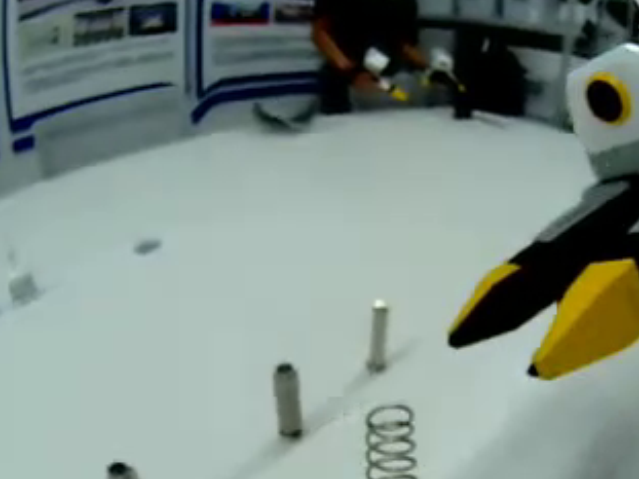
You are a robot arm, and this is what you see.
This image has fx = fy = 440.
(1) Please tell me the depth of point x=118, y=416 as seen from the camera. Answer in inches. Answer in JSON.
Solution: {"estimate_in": 10.9}
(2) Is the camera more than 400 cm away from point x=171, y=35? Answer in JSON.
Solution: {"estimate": false}
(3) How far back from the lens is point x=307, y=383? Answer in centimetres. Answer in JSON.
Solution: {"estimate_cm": 31.1}
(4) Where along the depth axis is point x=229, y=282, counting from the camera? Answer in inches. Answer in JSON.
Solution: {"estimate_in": 17.5}
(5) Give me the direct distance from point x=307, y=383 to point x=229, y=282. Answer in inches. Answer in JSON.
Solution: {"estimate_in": 6.7}
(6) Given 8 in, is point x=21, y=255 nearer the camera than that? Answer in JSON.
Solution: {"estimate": false}
